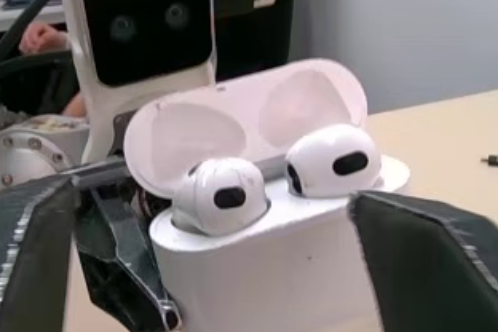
the earbud at pixel 335,162 how wide
Give it in inches. Leave out the unit.
=> 0.8
Where along the depth axis is the earbud at pixel 335,162, counting from the camera? Give it in inches. Leave out the unit.
=> 5.8
